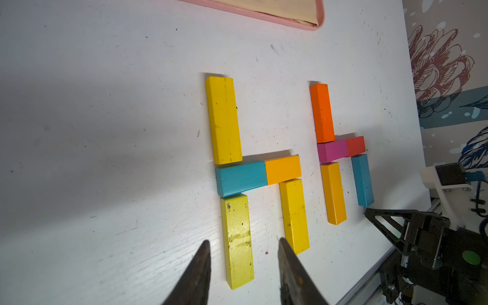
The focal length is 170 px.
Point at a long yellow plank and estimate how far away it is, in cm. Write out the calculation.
Location: (290, 187)
Endpoints: (283, 218), (305, 215)
Apparent size = sqrt((305 - 283)^2 + (218 - 215)^2) = 22 px
Real size ≈ 3.2 cm
Depth = focal length * real size / apparent size = 170 * 3.2 / 22 = 24.7 cm
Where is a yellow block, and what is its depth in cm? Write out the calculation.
Location: (238, 248)
Endpoints: (224, 243), (250, 240)
Apparent size = sqrt((250 - 224)^2 + (243 - 240)^2) = 26 px
Real size ≈ 3.0 cm
Depth = focal length * real size / apparent size = 170 * 3.0 / 26 = 19.6 cm
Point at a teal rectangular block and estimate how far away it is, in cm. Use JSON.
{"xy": [238, 178], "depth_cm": 19.1}
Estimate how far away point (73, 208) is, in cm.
13.6
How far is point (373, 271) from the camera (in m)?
0.338
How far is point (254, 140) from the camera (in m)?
0.223
